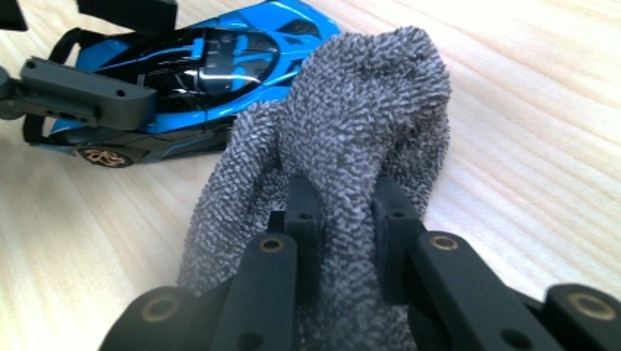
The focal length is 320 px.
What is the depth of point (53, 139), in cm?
14.2
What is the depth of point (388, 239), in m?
0.069
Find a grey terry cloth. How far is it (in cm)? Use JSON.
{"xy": [356, 126], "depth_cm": 7.6}
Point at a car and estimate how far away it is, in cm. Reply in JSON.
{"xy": [220, 65], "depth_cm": 13.6}
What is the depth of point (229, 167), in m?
0.091
